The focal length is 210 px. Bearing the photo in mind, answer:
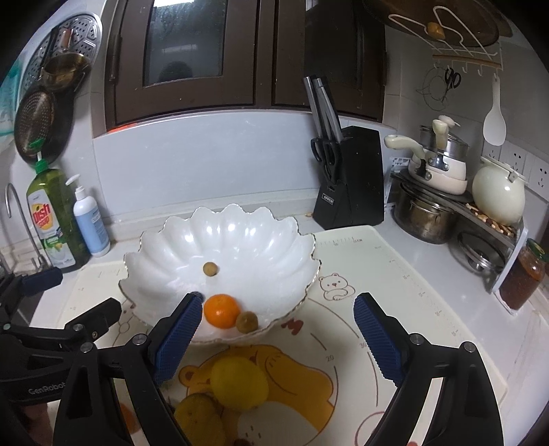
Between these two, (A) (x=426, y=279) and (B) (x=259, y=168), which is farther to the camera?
(B) (x=259, y=168)

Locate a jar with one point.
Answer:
(523, 278)

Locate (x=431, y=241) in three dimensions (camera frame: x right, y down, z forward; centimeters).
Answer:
(38.9, 1.3, 43.3)

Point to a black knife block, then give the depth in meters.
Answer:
(350, 178), 0.391 meters

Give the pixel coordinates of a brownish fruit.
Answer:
[199,417]

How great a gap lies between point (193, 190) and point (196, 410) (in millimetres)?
406

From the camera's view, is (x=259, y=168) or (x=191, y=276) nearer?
(x=191, y=276)

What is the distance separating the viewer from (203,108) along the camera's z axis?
0.395 meters

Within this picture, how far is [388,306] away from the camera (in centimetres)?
28.3

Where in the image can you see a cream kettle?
(499, 196)

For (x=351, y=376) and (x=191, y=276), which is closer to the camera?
(x=351, y=376)

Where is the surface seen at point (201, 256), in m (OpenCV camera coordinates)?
(-0.137, 0.036, 0.363)

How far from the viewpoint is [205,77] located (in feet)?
1.170

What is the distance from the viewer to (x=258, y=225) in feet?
1.251

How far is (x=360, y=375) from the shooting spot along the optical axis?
19.6cm

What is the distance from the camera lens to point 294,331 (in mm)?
253

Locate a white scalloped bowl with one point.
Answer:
[240, 240]

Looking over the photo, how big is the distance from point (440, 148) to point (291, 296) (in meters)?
0.448

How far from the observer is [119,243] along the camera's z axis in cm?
39.6

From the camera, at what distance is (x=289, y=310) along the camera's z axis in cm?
20.7

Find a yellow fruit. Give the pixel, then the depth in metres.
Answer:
(239, 383), 0.151 metres

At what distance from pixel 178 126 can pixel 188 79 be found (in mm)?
131

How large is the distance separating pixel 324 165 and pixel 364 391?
15.74 inches
